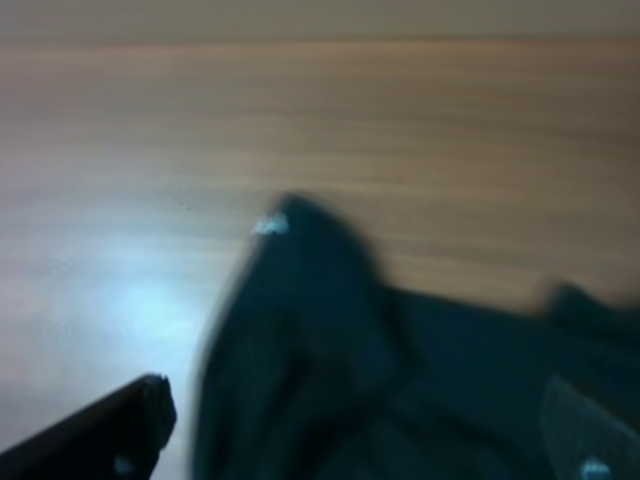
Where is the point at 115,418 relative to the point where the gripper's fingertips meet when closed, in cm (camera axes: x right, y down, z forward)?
(-4.3, -0.4, -1.8)

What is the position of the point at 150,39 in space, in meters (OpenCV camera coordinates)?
(-0.191, -0.227, 0.504)

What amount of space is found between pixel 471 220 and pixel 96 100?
1.389 feet

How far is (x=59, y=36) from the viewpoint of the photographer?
52.9 cm

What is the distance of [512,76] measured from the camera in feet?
1.300

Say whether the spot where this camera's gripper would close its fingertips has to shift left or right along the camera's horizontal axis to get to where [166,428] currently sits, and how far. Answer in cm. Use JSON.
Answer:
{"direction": "left", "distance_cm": 4.1}

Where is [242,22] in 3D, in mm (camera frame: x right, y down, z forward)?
(-79, -225, 452)

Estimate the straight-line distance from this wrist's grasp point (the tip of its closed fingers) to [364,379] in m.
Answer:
0.252

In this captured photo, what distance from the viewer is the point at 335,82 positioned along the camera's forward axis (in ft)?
1.438

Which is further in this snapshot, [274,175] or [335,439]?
[274,175]

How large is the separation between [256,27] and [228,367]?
13.32 inches

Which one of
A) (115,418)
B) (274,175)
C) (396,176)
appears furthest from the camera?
(274,175)

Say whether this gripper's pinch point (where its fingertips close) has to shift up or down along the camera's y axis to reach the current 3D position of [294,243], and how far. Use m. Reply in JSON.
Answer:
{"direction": "up", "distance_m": 0.032}

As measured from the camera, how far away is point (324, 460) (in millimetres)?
321

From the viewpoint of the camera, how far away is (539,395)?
30.3 centimetres

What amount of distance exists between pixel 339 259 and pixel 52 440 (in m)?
0.313

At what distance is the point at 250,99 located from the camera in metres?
0.454

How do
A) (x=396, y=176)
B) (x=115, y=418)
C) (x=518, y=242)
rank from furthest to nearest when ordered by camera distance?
(x=396, y=176) > (x=518, y=242) > (x=115, y=418)

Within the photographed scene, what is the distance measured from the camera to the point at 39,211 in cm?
46.1

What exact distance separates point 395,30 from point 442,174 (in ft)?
0.522

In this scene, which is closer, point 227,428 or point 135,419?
point 135,419

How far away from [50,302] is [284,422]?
0.252 meters

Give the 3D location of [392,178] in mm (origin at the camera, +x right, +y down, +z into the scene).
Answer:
(67, -56, 388)

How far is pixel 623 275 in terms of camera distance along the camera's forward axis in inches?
12.46

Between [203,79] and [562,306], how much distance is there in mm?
415

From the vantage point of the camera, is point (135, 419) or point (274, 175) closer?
point (135, 419)

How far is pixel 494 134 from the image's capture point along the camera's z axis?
1.250 ft
